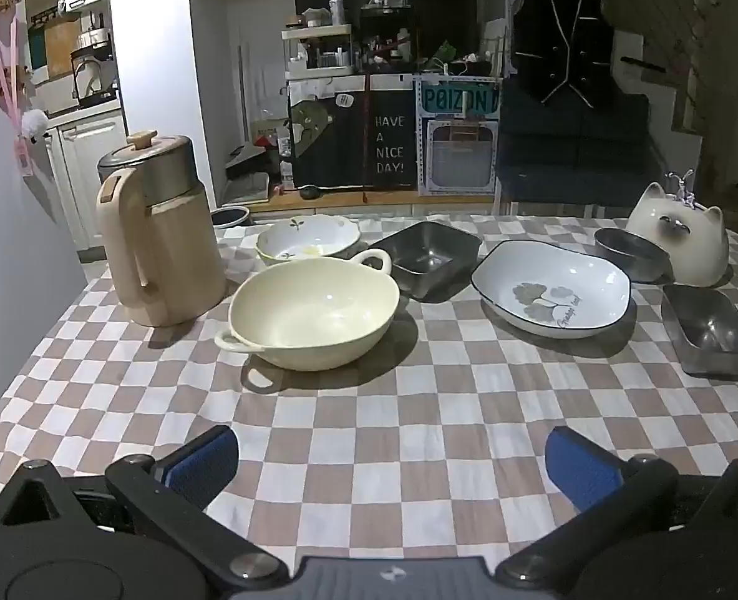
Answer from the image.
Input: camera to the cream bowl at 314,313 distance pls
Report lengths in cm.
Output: 55
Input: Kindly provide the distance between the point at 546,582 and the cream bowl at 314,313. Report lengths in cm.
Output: 50
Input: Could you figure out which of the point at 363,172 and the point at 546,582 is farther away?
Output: point at 363,172
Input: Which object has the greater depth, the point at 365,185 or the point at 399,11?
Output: point at 365,185
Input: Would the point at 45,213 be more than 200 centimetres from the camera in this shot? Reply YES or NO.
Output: NO
